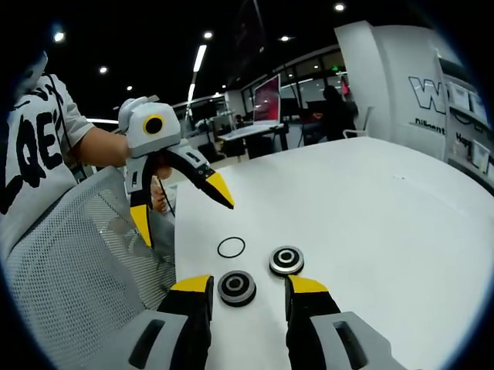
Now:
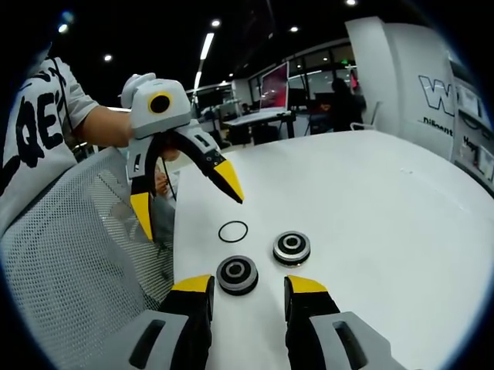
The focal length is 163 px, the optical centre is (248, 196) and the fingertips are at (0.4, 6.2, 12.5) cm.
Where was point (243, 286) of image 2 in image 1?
[242, 298]
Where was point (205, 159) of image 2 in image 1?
[197, 173]
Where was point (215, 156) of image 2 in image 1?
[206, 169]
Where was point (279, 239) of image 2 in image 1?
[274, 253]
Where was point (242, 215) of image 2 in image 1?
[239, 231]
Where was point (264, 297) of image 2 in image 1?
[262, 309]
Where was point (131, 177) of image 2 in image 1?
[130, 192]
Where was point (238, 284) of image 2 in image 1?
[238, 297]
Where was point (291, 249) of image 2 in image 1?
[286, 263]
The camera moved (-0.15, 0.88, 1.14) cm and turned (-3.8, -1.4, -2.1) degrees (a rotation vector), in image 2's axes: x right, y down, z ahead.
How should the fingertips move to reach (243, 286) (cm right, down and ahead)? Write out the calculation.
Same point in image 1: (242, 298)
Lens distortion: too large to triangulate
Estimated depth ≈ 13.8 cm
Right of the camera ≈ -0.5 cm
Down from the camera ≈ 8.5 cm
Offset = (right, down, depth) - fingertips = (-0.5, 8.5, 13.8) - (0.4, 6.2, 12.5) = (-0.9, 2.3, 1.3) cm
Is that point where the fingertips would close? no
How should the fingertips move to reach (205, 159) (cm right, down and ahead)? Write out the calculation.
Same point in image 1: (197, 173)
Lens distortion: small
Corrected for the turn = (197, 173) rotated by (3.8, 1.4, 2.1) degrees = (202, 160)
Disparity in x = 202 - 205 = -3 px, too small to triangulate
Estimated depth ≈ 17.4 cm
Right of the camera ≈ -4.8 cm
Down from the camera ≈ -4.1 cm
Offset = (right, down, depth) - fingertips = (-4.8, -4.1, 17.4) - (0.4, 6.2, 12.5) = (-5.2, -10.3, 4.9) cm
Is that point where the fingertips would close? no
